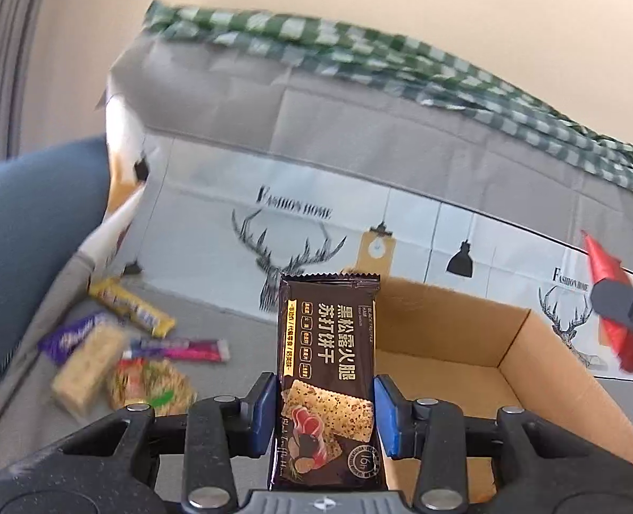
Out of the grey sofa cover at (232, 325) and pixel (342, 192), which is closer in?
grey sofa cover at (232, 325)
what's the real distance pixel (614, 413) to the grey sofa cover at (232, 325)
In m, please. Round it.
0.47
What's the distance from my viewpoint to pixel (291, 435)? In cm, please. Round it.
13
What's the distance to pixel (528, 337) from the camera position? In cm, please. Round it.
48
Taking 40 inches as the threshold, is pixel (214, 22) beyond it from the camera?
No.
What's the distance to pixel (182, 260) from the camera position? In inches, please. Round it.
24
